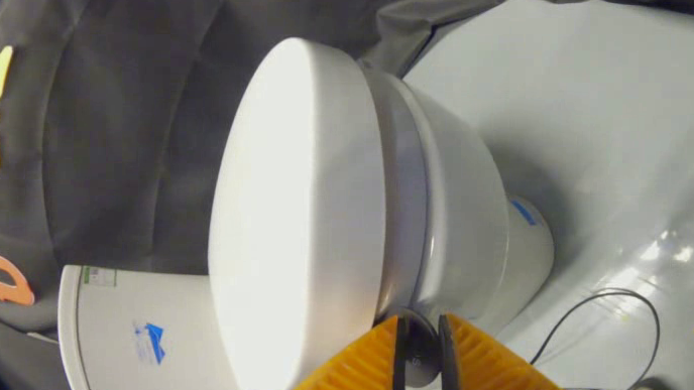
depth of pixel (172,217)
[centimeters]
94.2
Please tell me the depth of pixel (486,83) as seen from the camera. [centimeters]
63.1
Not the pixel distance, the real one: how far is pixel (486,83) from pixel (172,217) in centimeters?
99.6
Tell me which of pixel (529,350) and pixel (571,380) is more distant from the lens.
pixel (529,350)
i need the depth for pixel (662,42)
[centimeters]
29.0
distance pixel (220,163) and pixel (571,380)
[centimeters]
105.6
